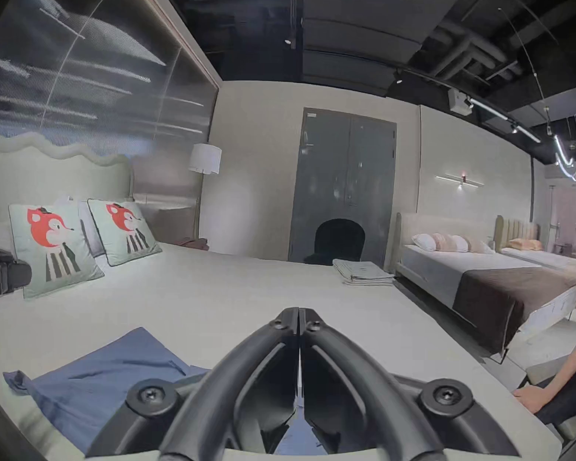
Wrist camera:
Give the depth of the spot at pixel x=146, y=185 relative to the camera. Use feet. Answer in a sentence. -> I'd estimate 5.7 feet.
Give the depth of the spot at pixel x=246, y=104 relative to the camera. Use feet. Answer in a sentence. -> I'd estimate 9.1 feet.
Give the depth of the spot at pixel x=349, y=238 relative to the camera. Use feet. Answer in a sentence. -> I'd estimate 6.5 feet.
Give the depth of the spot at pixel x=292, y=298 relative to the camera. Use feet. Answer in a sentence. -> I'd estimate 2.8 feet.
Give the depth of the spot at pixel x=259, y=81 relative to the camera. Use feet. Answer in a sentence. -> I'd estimate 8.9 feet.
